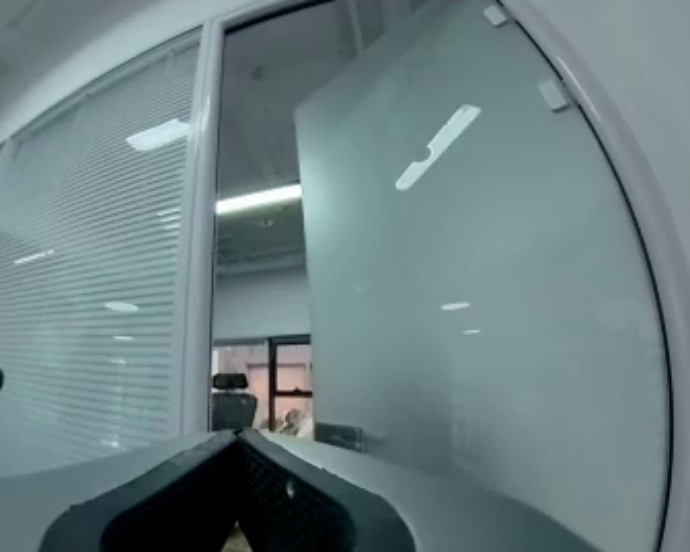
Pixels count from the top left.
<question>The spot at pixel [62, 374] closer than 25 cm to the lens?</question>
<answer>no</answer>
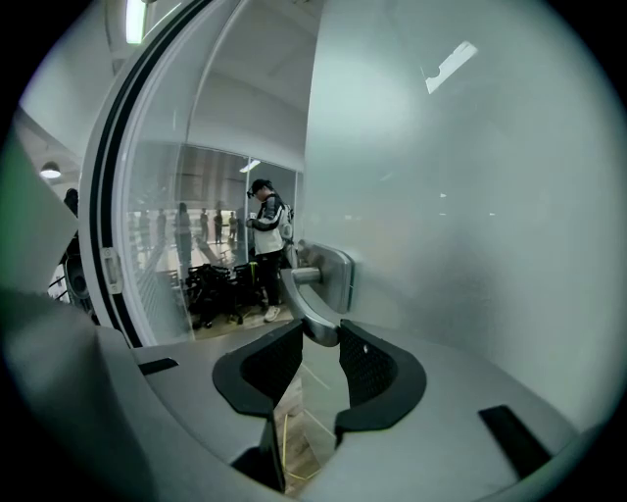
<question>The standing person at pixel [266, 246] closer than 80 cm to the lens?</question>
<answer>no</answer>
